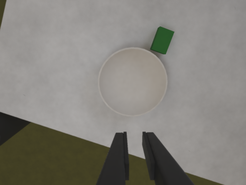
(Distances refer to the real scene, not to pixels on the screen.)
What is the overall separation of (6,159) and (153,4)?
164.7 centimetres

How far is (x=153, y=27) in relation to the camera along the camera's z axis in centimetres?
34.8

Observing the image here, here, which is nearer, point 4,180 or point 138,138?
point 138,138

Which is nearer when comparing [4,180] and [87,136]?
[87,136]

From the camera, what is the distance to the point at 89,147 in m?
1.419

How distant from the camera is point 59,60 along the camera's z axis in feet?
1.175

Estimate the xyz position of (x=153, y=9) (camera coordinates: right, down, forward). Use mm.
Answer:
(59, -161, 341)

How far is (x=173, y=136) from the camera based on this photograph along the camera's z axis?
0.399 metres

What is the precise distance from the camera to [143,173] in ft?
4.860

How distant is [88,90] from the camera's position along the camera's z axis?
373 mm

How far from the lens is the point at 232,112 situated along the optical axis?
0.390m

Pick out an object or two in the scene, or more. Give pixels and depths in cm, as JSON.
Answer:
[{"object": "bowl", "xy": [132, 82], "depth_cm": 36.6}, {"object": "block", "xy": [162, 40], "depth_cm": 33.4}]

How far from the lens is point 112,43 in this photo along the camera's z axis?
1.159 ft

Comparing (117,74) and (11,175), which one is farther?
(11,175)

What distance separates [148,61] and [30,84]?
25.0 centimetres

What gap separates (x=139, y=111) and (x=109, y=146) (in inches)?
4.49

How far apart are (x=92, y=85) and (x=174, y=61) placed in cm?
17.9

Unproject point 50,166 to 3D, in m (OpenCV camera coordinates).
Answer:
(-0.602, 0.611, 1.449)
